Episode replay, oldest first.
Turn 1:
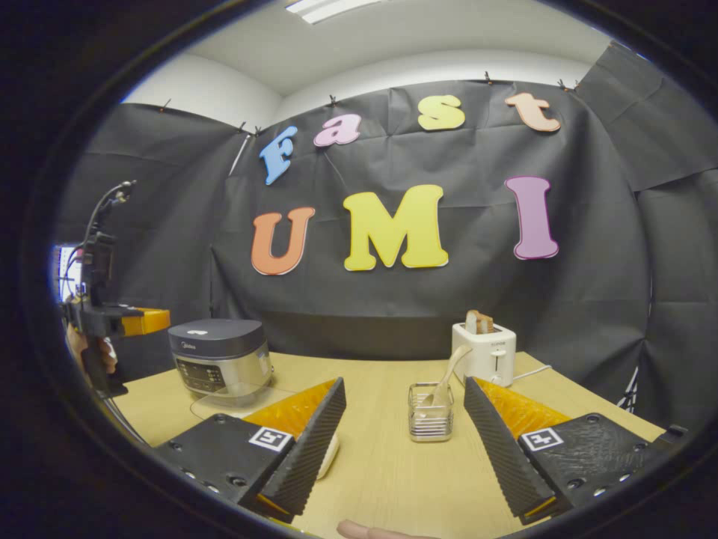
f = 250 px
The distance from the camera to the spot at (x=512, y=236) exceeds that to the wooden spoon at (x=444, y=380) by 276 mm.
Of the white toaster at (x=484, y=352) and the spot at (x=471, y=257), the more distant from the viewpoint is the spot at (x=471, y=257).
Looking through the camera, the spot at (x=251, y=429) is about 71 mm away.
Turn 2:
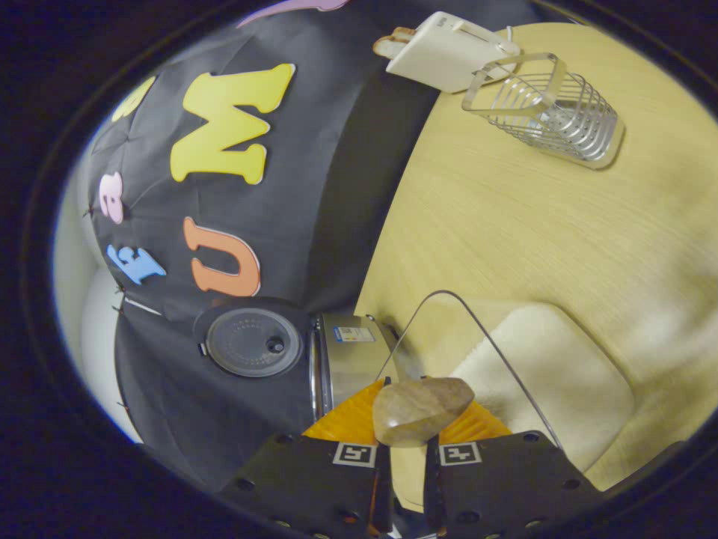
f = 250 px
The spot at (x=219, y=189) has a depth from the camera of 544 mm.
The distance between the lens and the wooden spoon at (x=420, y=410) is 71 mm.
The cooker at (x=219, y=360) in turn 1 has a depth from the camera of 413 mm.
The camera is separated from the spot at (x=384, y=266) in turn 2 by 630 mm.
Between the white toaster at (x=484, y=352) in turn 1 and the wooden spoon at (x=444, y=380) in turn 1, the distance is 164 mm.
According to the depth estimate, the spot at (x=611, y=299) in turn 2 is 123 mm from the camera.
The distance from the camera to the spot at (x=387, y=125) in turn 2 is 481 mm.
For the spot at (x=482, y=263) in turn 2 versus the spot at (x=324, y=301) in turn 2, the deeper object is the spot at (x=324, y=301) in turn 2.
